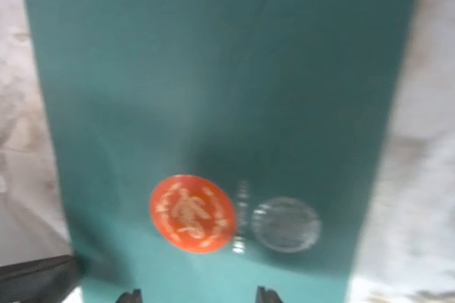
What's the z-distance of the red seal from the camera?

The camera is 11.0 cm from the red seal.

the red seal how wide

roughly 3.1 cm

